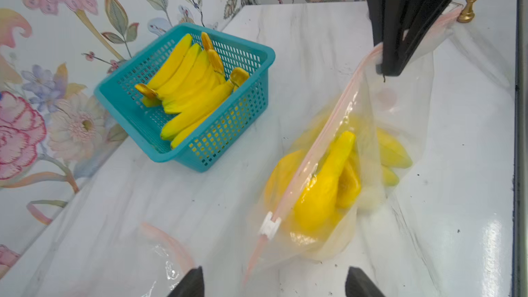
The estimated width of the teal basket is 261 mm.
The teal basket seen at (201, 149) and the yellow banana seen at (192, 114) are 78 mm apart.
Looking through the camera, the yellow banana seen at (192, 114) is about 418 mm away.
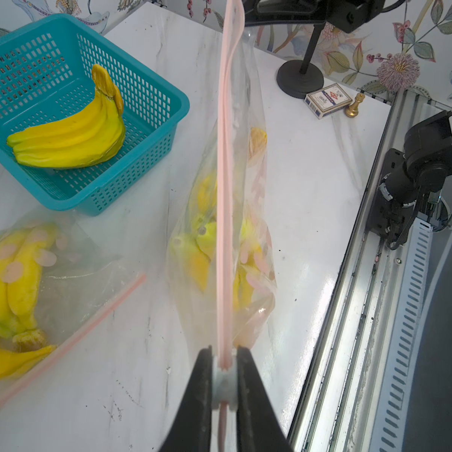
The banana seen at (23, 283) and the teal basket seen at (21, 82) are 399 mm apart.
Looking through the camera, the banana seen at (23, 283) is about 299 mm away.
